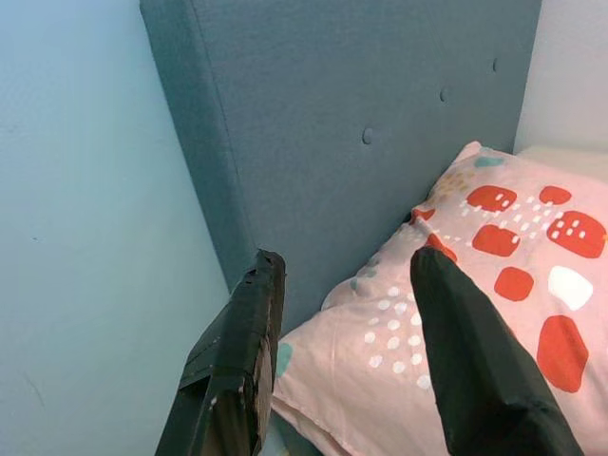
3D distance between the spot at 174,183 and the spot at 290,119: 5.9 inches
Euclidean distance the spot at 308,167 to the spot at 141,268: 8.9 inches
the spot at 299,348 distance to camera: 18.8 inches
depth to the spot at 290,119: 16.7 inches
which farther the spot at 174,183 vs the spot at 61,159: the spot at 174,183
